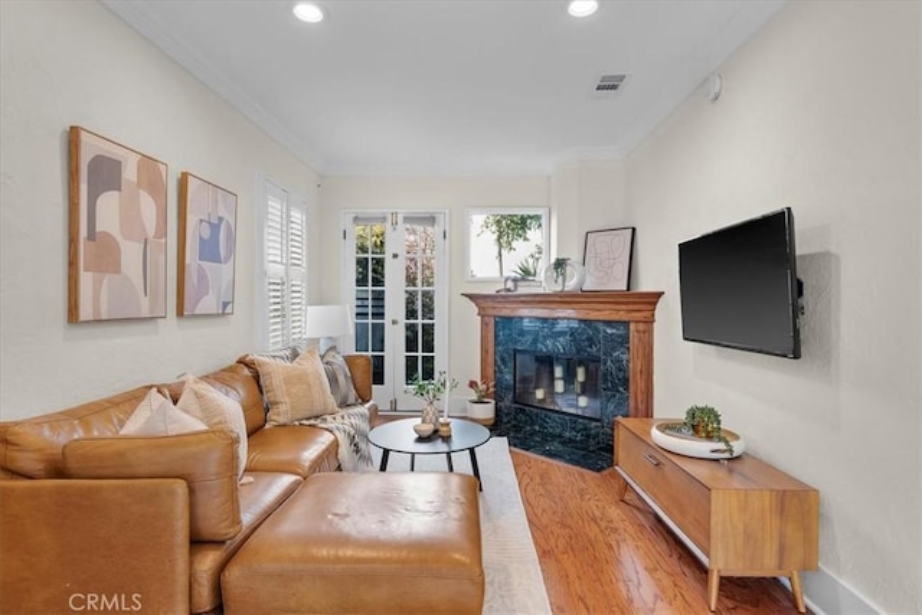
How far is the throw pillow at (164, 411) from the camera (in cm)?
174.5
